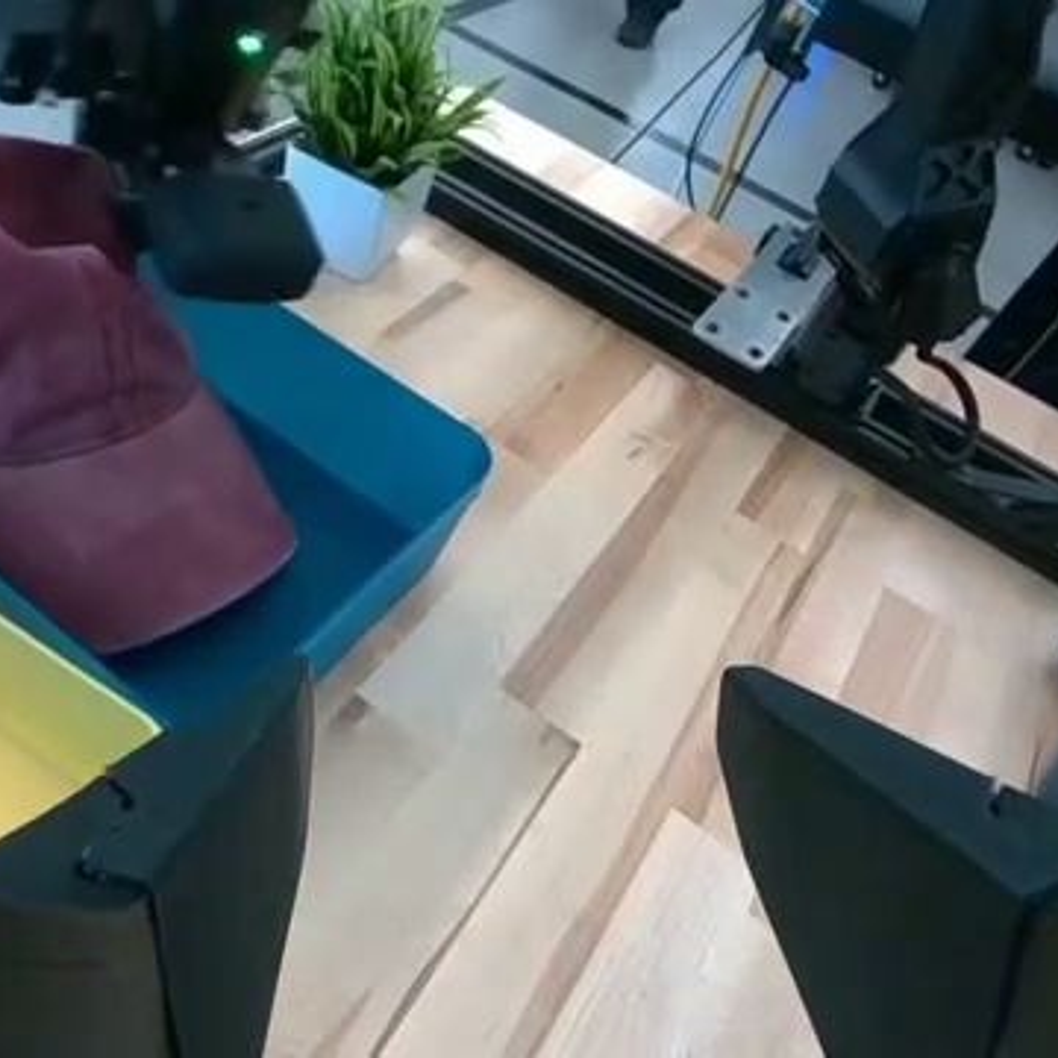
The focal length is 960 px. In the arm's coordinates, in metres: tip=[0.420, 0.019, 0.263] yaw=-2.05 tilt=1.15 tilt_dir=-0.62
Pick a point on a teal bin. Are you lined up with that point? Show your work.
Teal bin: pixel (371, 459)
Spot straight below the gripper: below the picture
Gap right in the picture ≈ 0.016 m
Gap up in the picture ≈ 0.274 m
Picture right, in the arm's axes = (cos(yaw), sin(yaw)) = (cos(-2.05), sin(-2.05)) = (-0.461, -0.887)
Picture up, in the arm's axes = (-sin(yaw), cos(yaw)) = (0.887, -0.461)
Move = gap right × picture right + gap up × picture up = 0.016 × (-0.461, -0.887) + 0.274 × (0.887, -0.461) = (0.236, -0.141) m
Goal = tip + move = (0.420, 0.019) + (0.236, -0.141) = (0.656, -0.122) m
Length of the move = √(0.236² + (-0.141)²) = 0.275 m
Lined up (within 0.02 m)? 0.275 ≥ 0.02, so no
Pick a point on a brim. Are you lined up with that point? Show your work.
Brim: pixel (130, 530)
Spot straight below the gripper: below the picture
Gap right in the picture ≈ -0.073 m
Gap up in the picture ≈ 0.174 m
Picture right, in the arm's axes = (cos(yaw), sin(yaw)) = (cos(-2.05), sin(-2.05)) = (-0.461, -0.887)
Picture up, in the arm's axes = (-sin(yaw), cos(yaw)) = (0.887, -0.461)
Move = gap right × picture right + gap up × picture up = -0.073 × (-0.461, -0.887) + 0.174 × (0.887, -0.461) = (0.188, -0.015) m
Goal = tip + move = (0.420, 0.019) + (0.188, -0.015) = (0.608, 0.004) m
Length of the move = √(0.188² + (-0.015)²) = 0.189 m
Lined up (within 0.02 m)? 0.189 ≥ 0.02, so no
